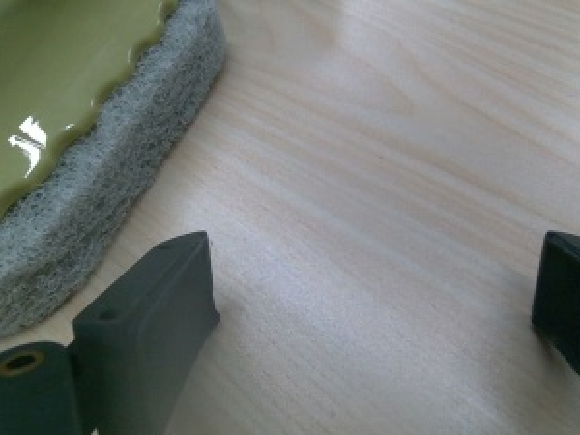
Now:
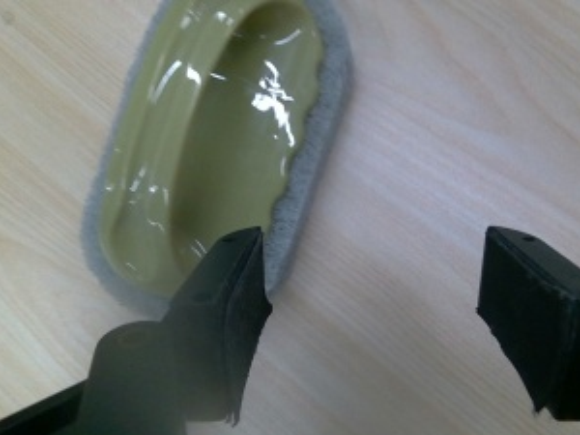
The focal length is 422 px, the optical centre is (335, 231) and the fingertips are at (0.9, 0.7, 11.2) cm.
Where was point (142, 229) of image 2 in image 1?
out of view
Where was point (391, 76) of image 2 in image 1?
[272, 64]
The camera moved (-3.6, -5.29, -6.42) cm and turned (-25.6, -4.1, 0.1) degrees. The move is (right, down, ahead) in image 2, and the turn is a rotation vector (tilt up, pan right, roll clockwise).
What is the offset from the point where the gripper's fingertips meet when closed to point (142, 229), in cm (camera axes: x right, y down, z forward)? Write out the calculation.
Same point in image 1: out of view, so can't triangulate
Estimated depth ≈ 13.7 cm
Right of the camera = (x - centre x) × depth / focal length = (142 - 335) × 13.7 / 422 = -6.3 cm
Down from the camera = (y - centre y) × depth / focal length = (229 - 231) × 13.7 / 422 = -0.1 cm
Offset = (right, down, depth) - fingertips = (-6.3, -0.1, 13.7) - (0.9, 0.7, 11.2) = (-7.2, -0.8, 2.5) cm
Between the fingers? no
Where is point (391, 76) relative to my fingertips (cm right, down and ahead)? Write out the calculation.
Same point in image 1: (272, 64)
Lens distortion: small
With the camera's turn undone = (272, 64) rotated by (25.6, 4.1, -0.1) degrees = (285, -221)
Disparity in y = -221 - 76 = -297 px
Pixels from centre = -221 - 231 = -452 px
Depth = (focal length × move down - pixels from centre × move ahead) / disparity = (422 × (-5.29) - (-452) × (-6.42)) / (-297) = (-2232.38 - 2901.84) / (-297) = -5134.22 / (-297) = 17.3 cm
Right of the camera = (x - centre x) × depth / focal length = (391 - 335) × 17.3 / 422 = 2.3 cm
Down from the camera = (y - centre y) × depth / focal length = (76 - 231) × 17.3 / 422 = -6.4 cm
Offset = (right, down, depth) - fingertips = (2.3, -6.4, 17.3) - (0.9, 0.7, 11.2) = (1.4, -7.1, 6.1) cm
Between the fingers? no
